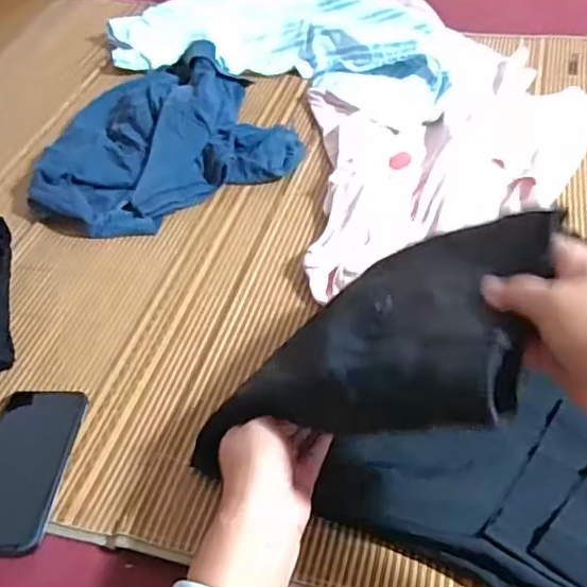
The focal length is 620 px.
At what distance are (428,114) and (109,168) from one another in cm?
44.3

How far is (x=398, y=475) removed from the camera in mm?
482

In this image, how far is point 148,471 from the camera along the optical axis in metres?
0.52

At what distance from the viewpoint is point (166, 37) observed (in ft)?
3.45

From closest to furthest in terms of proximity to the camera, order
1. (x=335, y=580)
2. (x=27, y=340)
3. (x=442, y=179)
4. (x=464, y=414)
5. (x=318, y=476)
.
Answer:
1. (x=464, y=414)
2. (x=335, y=580)
3. (x=318, y=476)
4. (x=27, y=340)
5. (x=442, y=179)

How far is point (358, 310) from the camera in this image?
476mm

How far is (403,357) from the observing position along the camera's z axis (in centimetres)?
38.0

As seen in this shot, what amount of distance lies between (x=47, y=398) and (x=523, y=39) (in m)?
0.92

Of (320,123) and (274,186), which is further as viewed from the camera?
(320,123)

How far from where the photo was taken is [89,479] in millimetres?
511

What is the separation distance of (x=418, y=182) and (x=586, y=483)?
0.45 m

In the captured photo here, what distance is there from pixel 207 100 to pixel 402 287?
0.50 m

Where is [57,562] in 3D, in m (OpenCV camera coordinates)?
(-0.184, 0.210, 0.460)

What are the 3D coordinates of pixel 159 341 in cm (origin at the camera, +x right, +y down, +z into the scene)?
(-13.6, 5.1, 62.9)

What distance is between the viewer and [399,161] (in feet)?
2.70

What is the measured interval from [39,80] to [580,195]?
2.639 ft

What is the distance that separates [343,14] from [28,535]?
35.94 inches

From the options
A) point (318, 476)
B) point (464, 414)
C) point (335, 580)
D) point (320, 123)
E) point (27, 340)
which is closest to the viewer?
point (464, 414)

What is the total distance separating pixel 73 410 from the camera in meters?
0.56

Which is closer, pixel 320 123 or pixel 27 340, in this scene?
pixel 27 340

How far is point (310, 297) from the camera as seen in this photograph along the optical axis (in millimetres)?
668

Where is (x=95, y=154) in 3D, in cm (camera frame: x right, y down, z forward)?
(-25.4, -17.2, 82.0)

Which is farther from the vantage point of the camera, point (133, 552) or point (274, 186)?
point (274, 186)
